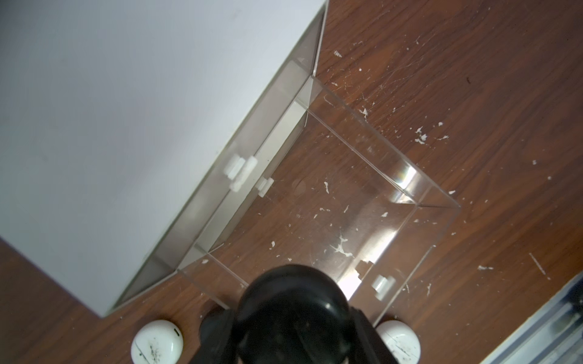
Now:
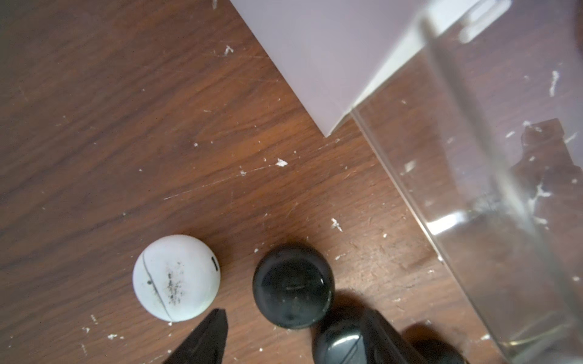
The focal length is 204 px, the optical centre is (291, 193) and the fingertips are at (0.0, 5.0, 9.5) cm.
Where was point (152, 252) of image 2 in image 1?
[139, 336]
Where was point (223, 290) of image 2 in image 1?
[185, 345]
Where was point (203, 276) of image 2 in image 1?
[170, 342]
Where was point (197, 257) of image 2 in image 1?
[165, 332]
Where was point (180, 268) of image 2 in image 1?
[156, 341]
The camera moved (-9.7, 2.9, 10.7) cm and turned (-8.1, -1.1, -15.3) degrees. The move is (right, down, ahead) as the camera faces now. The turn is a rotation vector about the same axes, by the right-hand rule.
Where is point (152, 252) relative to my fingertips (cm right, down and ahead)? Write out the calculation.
Same point in image 1: (139, 336)
Lens distortion: small
Without the rotation = (139, 336) rotated by (8.1, 1.1, 15.3) degrees = (129, 256)
Parallax in x = 129 - 152 = -23 px
Pixels from centre = 129 - 291 = -162 px
Depth = (focal length × move right - pixels from centre × move ahead) / parallax = (204 × (-9.7) - (-162) × 10.7) / (-23) = (-1978.8 - (-1733.4)) / (-23) = -245.4 / (-23) = 10.7 cm
Right of the camera ≈ -7.3 cm
Down from the camera ≈ 2.8 cm
From the fingertips = (right, down, depth) - fingertips = (-7.3, 2.8, 10.7) - (0.0, 5.0, 9.5) = (-7.3, -2.2, 1.2) cm
Between the fingers? no
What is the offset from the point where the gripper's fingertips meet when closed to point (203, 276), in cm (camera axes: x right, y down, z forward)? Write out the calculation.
Same point in image 1: (170, 342)
Lens distortion: small
Without the rotation = (170, 342) rotated by (8.1, 1.1, 15.3) degrees = (156, 268)
Parallax in x = 156 - 203 = -47 px
Pixels from centre = 156 - 291 = -135 px
Depth = (focal length × move right - pixels from centre × move ahead) / parallax = (204 × (-9.7) - (-135) × 10.7) / (-47) = (-1978.8 - (-1444.5)) / (-47) = -534.3 / (-47) = 11.4 cm
Right of the camera ≈ -4.9 cm
Down from the camera ≈ 4.3 cm
From the fingertips = (right, down, depth) - fingertips = (-4.9, 4.3, 11.4) - (0.0, 5.0, 9.5) = (-4.9, -0.7, 1.9) cm
Between the fingers? no
